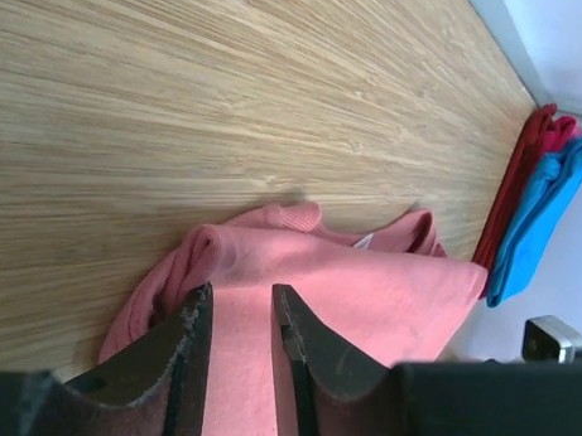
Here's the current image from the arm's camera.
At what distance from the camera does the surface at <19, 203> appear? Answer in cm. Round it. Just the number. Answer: 9
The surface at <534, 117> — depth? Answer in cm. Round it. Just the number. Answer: 55
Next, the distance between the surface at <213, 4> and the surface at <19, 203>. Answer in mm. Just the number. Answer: 64
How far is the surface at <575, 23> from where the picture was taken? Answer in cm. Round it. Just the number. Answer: 38
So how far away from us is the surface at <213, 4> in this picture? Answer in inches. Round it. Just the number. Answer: 5
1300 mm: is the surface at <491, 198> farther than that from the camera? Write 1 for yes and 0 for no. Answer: 0
